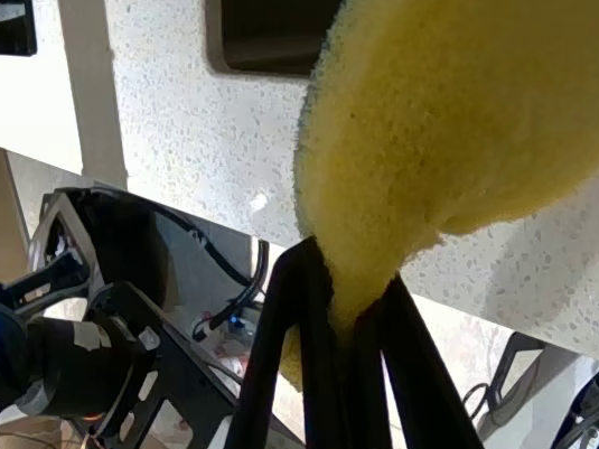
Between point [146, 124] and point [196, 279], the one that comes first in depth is point [146, 124].
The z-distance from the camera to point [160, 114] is 534 mm.
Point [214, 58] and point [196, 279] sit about 1700 mm from each other.
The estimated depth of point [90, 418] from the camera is 636 mm.
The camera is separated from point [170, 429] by 596 mm.
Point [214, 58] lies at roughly 475 mm from the camera.
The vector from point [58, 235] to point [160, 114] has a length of 1988 mm.
